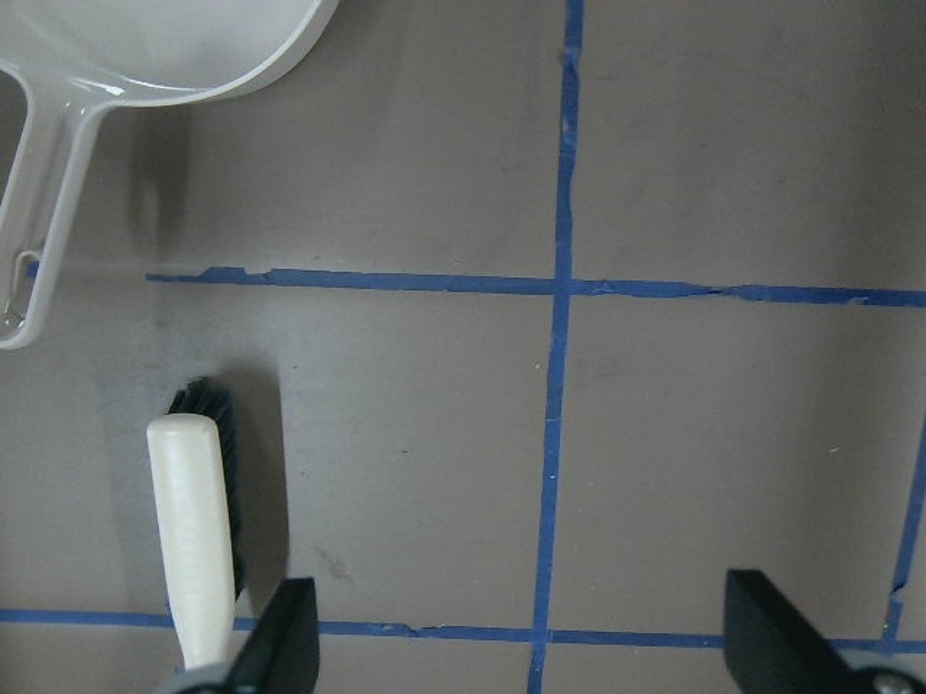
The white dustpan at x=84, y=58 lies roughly 15.1 inches from the fingertips.
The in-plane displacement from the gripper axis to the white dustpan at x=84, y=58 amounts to 9.0 inches left and 7.7 inches up.
